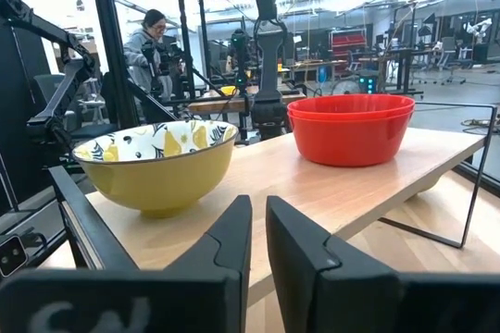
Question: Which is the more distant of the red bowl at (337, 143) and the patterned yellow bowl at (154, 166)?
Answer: The farther one is the red bowl.

